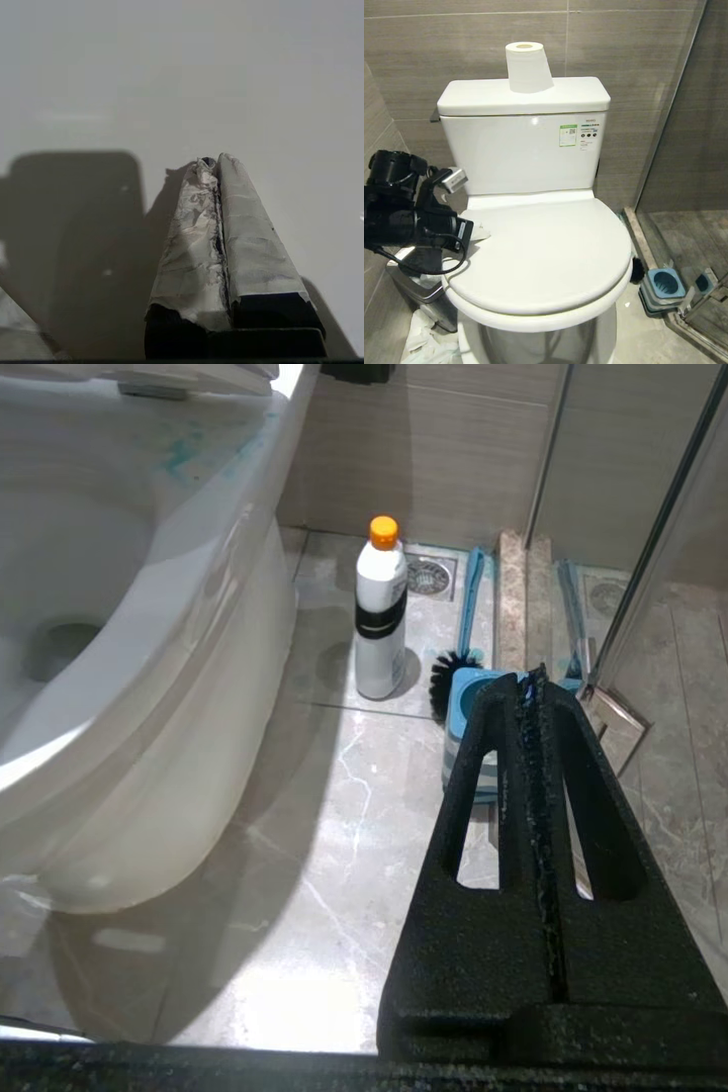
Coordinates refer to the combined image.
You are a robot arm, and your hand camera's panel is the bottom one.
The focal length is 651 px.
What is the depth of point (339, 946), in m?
0.722
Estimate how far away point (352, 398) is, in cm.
89.7
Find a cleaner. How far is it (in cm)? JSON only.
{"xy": [380, 613], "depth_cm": 79.5}
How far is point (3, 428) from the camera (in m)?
0.609
